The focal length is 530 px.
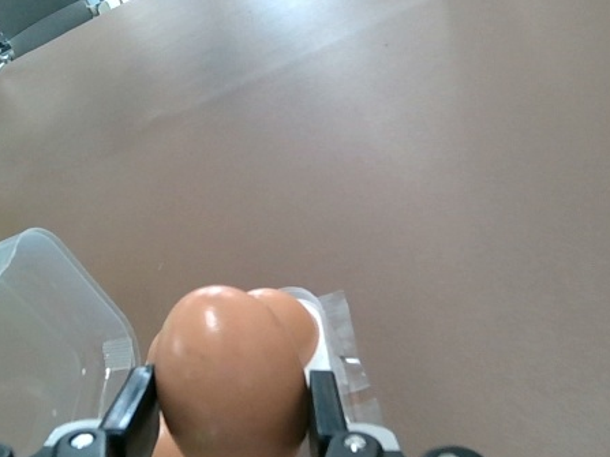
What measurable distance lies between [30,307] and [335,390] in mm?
152

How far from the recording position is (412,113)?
0.412m

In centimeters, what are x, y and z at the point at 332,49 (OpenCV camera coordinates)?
(2.8, -18.9, 55.4)

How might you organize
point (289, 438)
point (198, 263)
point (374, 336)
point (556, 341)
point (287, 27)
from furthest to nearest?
point (287, 27) → point (198, 263) → point (374, 336) → point (556, 341) → point (289, 438)

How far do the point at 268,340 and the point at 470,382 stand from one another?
4.87 inches

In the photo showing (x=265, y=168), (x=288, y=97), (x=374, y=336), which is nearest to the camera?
(x=374, y=336)

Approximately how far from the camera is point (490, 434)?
0.223 metres

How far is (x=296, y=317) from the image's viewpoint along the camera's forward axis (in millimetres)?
242

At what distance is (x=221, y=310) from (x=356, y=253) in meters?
0.175

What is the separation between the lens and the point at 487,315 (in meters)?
0.262

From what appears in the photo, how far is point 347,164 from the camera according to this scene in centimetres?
39.6

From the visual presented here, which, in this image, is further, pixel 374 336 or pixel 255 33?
pixel 255 33

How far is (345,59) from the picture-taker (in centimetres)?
52.5

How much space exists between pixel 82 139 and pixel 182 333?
57.5 centimetres

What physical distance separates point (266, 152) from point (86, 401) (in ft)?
0.855

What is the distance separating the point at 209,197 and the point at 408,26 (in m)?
0.268

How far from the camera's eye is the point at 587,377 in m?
0.225

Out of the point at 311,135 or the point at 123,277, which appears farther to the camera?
the point at 311,135

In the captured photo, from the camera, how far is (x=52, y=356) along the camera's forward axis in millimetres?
241

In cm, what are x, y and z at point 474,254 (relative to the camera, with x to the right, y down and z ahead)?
(9.1, 1.4, 29.2)

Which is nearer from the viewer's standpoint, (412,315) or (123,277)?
(412,315)

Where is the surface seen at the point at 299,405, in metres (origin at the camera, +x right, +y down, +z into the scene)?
(-0.002, 0.052, 0.156)

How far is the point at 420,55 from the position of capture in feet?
1.550
